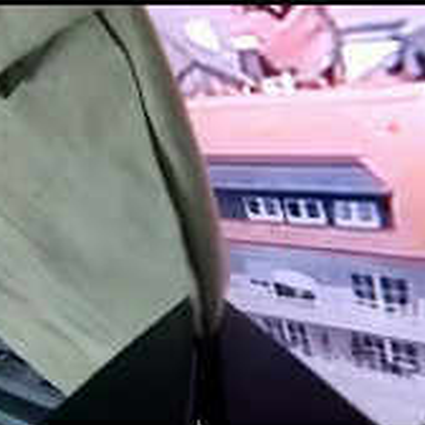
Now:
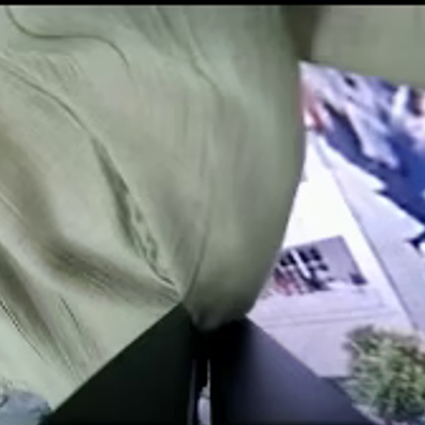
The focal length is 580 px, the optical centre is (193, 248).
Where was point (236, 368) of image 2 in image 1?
on the gripper
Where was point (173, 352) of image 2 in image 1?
on the gripper
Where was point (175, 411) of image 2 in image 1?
on the gripper
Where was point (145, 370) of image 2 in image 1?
on the gripper
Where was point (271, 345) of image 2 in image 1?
on the gripper
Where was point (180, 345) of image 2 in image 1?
on the gripper
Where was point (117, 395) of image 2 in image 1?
on the gripper
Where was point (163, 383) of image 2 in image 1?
on the gripper
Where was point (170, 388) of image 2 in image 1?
on the gripper
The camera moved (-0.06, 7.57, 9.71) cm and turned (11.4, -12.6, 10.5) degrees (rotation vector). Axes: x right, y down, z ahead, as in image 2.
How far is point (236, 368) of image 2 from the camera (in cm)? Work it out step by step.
Match in image 1: it moves with the camera, so can't triangulate
Depth ≈ 11.6 cm
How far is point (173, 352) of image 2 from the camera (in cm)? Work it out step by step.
Match in image 1: it moves with the camera, so can't triangulate
Depth ≈ 12.1 cm
